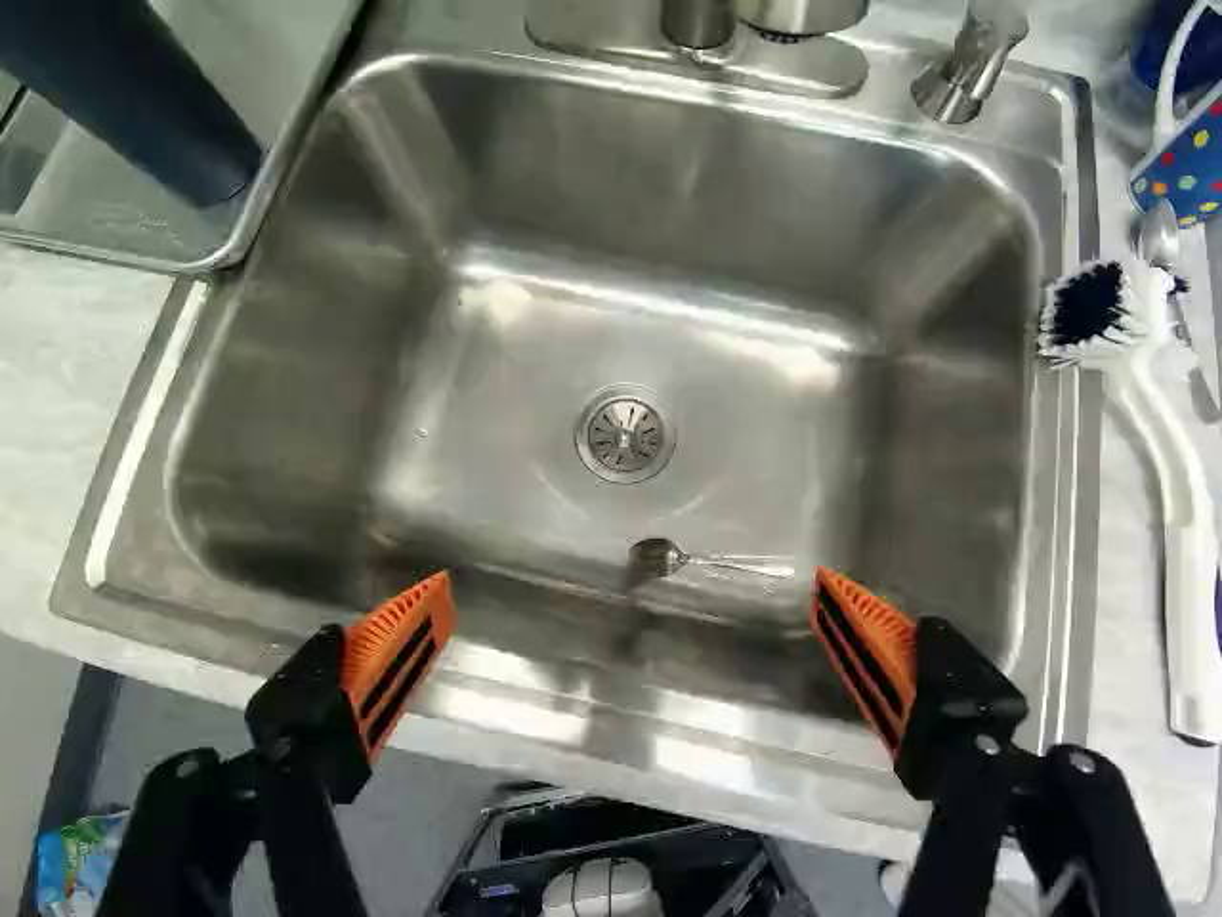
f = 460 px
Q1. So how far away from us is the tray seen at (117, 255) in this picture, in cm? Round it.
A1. 31 centimeters.

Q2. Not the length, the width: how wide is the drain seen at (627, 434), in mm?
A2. 104 millimeters.

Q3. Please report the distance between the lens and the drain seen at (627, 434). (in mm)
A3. 500 millimeters.

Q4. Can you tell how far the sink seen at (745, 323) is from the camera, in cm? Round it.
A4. 51 centimeters.

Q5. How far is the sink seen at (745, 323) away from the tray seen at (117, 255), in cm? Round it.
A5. 53 centimeters.

